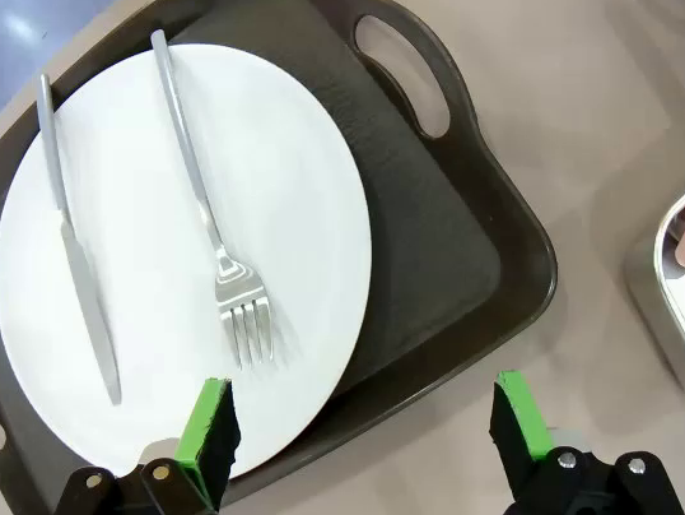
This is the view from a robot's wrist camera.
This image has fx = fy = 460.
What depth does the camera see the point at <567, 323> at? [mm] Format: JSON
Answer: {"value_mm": 226}
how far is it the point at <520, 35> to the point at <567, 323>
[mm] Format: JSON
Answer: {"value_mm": 173}
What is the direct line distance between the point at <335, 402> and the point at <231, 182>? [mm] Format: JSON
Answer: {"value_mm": 131}
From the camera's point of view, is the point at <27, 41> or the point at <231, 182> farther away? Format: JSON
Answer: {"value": "point at <27, 41>"}
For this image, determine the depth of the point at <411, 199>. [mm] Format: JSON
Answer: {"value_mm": 244}
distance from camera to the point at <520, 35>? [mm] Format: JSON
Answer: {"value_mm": 246}
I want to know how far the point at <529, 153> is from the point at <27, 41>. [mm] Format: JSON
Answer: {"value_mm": 1766}
